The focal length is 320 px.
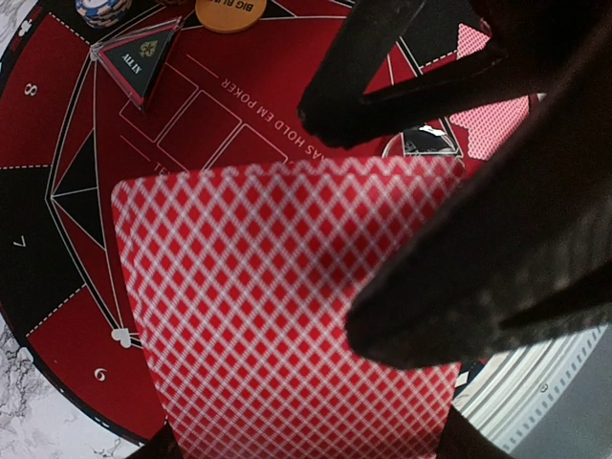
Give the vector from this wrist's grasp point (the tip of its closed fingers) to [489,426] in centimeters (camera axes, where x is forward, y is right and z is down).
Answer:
(15.6, 17.5, 13.7)

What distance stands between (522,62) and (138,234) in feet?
0.331

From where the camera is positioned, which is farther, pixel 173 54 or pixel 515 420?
pixel 515 420

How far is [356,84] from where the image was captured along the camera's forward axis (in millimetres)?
70

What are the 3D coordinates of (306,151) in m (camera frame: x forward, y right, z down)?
(0.195, -0.003, -0.052)

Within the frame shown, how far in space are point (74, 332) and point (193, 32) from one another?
0.229m

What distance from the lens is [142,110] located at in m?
0.177

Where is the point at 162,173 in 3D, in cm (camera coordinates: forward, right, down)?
(18.6, -9.4, -3.9)

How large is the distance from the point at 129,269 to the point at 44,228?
20.5 cm

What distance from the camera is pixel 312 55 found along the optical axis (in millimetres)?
188

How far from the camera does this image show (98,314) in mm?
190

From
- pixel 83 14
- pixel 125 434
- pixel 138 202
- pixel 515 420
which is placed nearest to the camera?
pixel 138 202

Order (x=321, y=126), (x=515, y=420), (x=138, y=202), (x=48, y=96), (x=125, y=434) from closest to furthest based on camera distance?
1. (x=138, y=202)
2. (x=321, y=126)
3. (x=48, y=96)
4. (x=125, y=434)
5. (x=515, y=420)

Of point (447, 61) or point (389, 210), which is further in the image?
point (447, 61)

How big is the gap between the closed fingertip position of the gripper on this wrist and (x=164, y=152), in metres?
0.168

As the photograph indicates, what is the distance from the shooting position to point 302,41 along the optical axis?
0.186 metres

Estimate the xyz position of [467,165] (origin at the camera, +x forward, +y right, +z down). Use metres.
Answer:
(0.208, 0.110, -0.050)

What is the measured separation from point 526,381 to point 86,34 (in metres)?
0.482

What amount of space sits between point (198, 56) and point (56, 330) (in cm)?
22.4

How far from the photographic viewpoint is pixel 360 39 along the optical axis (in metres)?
0.062

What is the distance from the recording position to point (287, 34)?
0.605 feet

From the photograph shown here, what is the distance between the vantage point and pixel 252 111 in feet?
0.618

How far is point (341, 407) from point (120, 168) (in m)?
0.196

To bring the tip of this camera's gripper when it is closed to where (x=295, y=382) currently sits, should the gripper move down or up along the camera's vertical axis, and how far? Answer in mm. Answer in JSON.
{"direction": "up", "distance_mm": 26}

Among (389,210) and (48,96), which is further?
(48,96)

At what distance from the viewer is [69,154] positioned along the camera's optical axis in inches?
6.88

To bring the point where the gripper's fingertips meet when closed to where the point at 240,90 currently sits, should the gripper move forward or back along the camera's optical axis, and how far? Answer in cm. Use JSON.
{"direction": "forward", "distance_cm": 9.3}
